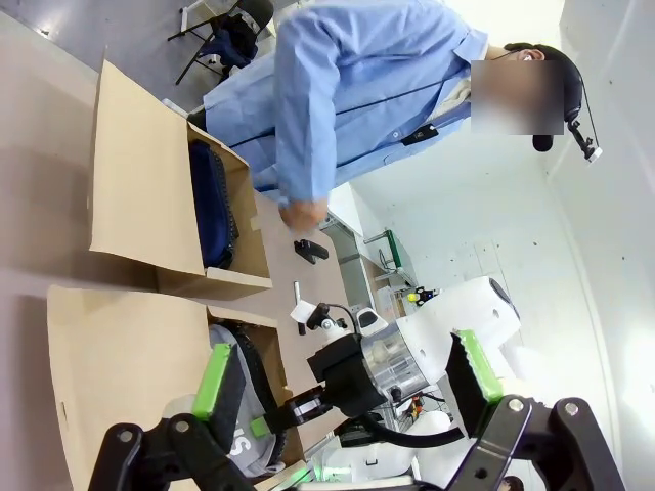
Question: Based on this photo, what's the distance between pixel (582, 279) and pixel (312, 469) in inches?
Answer: Approx. 121.4 inches.

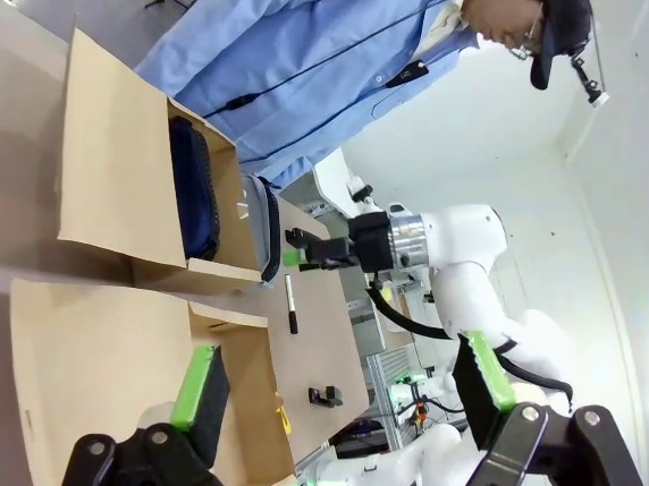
Question: Based on this photo, what's the distance between pixel (305, 432) and pixel (401, 418) in inches?
Answer: Approx. 47.2 inches.

